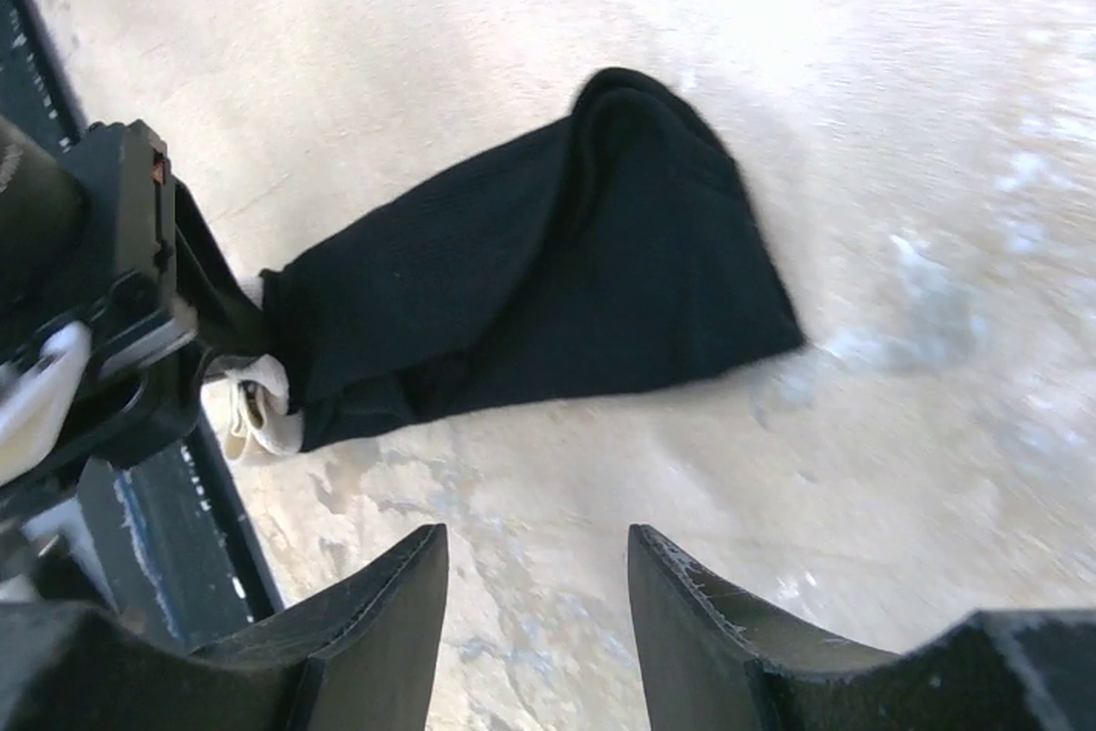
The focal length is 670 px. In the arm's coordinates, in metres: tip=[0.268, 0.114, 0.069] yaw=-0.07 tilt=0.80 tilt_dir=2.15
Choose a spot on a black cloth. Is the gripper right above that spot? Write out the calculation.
Black cloth: pixel (561, 277)
Going straight down, the gripper lands at: (648, 464)
Offset right in the picture ~ -0.029 m
Offset up in the picture ~ 0.057 m
Picture right, in the arm's axes = (cos(yaw), sin(yaw)) = (cos(-0.07), sin(-0.07)) = (0.998, -0.070)
Picture up, in the arm's axes = (-sin(yaw), cos(yaw)) = (0.070, 0.998)
Move = offset right * picture right + offset up * picture up = -0.029 * (0.998, -0.070) + 0.057 * (0.070, 0.998) = (-0.025, 0.059) m
Target = tip + move = (0.268, 0.114) + (-0.025, 0.059) = (0.243, 0.173) m
Length of the move = sqrt((-0.025)**2 + 0.059**2) = 0.064 m
Lined up (within 0.02 m)? 0.064 >= 0.02, so no
